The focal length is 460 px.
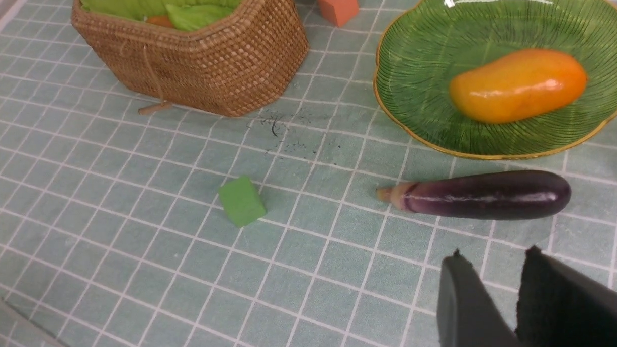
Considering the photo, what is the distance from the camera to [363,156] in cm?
49.0

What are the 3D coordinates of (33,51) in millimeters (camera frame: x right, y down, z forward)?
(-457, -204, 773)

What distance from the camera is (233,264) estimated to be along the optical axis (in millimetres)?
466

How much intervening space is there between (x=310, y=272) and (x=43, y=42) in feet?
2.101

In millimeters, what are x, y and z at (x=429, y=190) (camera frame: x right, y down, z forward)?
(111, 16, 416)

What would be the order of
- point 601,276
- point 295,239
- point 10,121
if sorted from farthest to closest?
1. point 10,121
2. point 295,239
3. point 601,276

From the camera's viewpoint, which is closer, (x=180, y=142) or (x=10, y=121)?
(x=180, y=142)

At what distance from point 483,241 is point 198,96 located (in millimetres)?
357

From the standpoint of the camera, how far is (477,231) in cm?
41.6

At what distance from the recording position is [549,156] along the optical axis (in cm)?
43.3

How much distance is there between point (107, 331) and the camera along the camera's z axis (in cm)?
46.6

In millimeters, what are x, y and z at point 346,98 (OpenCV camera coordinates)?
(44, -88, 537)

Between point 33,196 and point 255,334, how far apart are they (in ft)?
1.209

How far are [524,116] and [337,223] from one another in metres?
0.211

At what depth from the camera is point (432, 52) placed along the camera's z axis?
21.14 inches

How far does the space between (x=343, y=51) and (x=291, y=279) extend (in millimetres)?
299

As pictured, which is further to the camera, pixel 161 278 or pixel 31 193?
pixel 31 193

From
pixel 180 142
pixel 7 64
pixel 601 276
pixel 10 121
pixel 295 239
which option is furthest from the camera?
pixel 7 64

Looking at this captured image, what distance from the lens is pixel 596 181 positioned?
0.409 metres

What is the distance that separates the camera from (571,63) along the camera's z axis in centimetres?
42.2

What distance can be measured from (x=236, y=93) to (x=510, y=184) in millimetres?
309

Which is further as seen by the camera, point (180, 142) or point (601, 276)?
point (180, 142)

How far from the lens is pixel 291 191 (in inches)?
19.37
